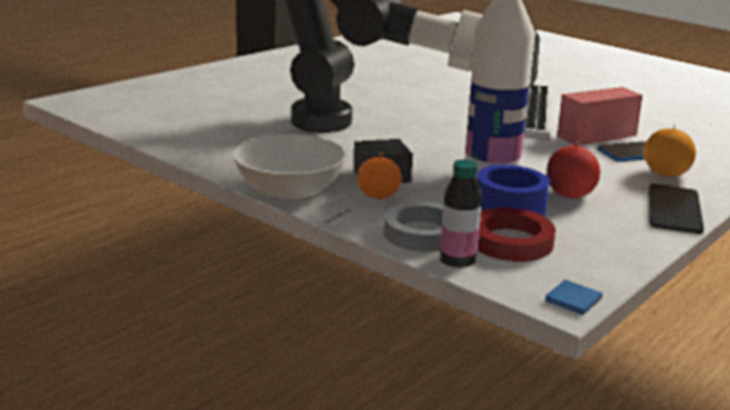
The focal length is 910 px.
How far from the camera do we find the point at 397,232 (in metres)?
1.164

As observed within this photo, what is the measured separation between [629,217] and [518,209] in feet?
0.574

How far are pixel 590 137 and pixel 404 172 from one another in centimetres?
39.2

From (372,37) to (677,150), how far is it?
1.669 ft

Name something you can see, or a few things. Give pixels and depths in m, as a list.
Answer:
- bottle [460, 216]: 1.093 m

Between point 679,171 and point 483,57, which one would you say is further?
point 679,171

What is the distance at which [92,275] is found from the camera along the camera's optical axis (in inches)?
93.92

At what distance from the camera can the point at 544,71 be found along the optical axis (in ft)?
6.507

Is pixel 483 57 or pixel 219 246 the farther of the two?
pixel 219 246

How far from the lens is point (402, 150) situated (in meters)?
1.356

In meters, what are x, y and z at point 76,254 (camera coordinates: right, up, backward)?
(-0.749, -0.126, -2.486)

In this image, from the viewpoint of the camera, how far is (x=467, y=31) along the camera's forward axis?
1.397m

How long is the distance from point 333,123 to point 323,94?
5.4cm

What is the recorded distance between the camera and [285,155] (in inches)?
54.05

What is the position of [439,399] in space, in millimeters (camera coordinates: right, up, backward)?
(159, -407, -1936)

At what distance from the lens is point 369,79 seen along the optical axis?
186.2cm

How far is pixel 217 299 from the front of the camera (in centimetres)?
229.0

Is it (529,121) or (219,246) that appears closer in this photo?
(529,121)
